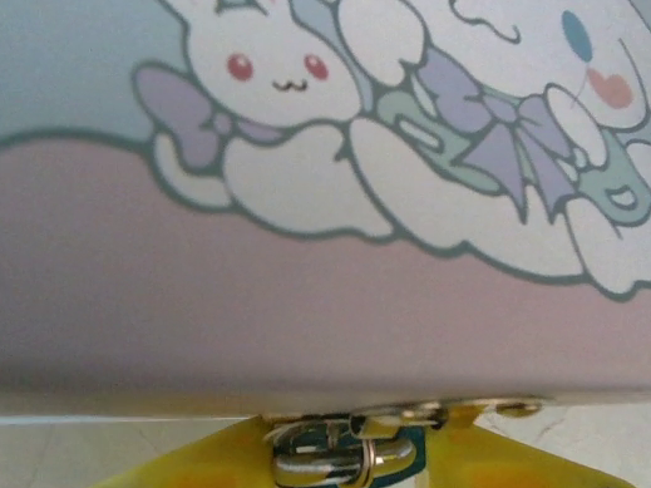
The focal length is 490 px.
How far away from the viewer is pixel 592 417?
179mm

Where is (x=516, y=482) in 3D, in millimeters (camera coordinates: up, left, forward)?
(-35, -28, 69)

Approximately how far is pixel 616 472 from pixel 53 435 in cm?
19.0

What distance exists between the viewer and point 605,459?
0.18 metres

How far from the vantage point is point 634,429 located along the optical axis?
189 mm

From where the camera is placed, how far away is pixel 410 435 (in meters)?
0.08

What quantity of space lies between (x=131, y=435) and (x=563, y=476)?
0.09 metres

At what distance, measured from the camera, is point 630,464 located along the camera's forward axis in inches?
7.23

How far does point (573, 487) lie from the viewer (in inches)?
2.44

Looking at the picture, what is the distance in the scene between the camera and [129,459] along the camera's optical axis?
10.8 cm

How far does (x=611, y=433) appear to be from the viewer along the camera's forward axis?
0.18 metres

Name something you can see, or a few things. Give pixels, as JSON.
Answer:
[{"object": "tiny dark blue padlock", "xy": [329, 467]}, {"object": "pale blue cartoon tin", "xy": [354, 141]}]

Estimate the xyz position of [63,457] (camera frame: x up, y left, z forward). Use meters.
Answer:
(-0.044, 0.055, 0.103)
